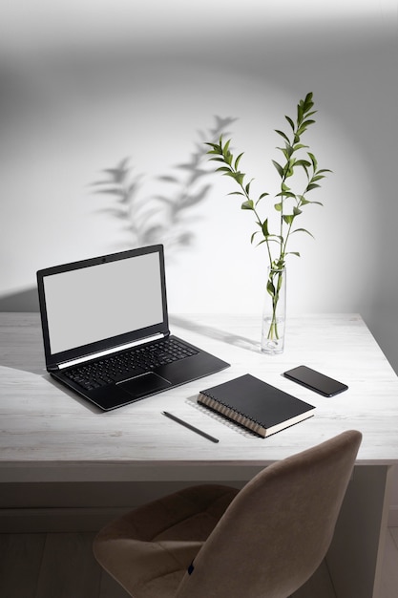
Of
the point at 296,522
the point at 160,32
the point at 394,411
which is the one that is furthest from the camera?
the point at 160,32

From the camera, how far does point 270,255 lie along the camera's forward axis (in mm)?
2076

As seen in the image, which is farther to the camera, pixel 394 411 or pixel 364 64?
pixel 364 64

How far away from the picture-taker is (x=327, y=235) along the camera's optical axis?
2.13 m

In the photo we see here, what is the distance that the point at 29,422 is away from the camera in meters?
1.55

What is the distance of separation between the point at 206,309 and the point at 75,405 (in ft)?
2.20

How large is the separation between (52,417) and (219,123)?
93 cm

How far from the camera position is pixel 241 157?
6.68ft

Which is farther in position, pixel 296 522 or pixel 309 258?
pixel 309 258

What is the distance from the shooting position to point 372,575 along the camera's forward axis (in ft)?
5.53

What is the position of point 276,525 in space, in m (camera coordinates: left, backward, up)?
(-0.13, -1.25, -0.38)

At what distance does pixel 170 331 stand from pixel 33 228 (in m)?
0.49

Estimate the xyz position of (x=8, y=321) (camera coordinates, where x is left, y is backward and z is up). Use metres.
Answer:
(0.54, -2.09, -0.06)

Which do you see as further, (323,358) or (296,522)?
(323,358)

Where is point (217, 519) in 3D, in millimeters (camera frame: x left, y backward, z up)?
(-42, -1701, -510)

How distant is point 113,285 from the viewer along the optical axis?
1880mm

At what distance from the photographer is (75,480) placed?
2.15 m

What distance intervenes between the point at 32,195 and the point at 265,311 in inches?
28.6

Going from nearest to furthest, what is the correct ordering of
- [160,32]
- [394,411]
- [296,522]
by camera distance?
[296,522] → [394,411] → [160,32]

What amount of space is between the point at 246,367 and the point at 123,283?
38 cm

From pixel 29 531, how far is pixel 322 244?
1264mm

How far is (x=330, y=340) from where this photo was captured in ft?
6.54

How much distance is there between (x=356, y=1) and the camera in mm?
1926
